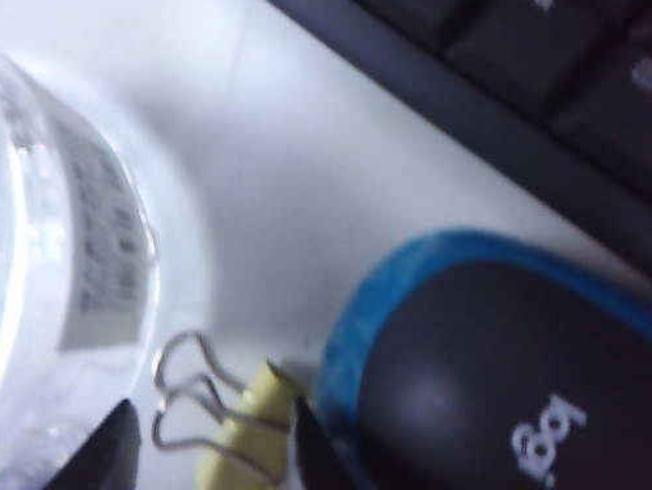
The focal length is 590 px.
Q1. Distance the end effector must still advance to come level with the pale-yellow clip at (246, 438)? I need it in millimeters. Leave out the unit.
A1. 15

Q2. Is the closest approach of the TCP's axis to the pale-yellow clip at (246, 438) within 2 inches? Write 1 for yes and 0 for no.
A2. 1

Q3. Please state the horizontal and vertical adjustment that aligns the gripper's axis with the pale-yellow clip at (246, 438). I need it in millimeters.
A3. 3 to the right and 30 down

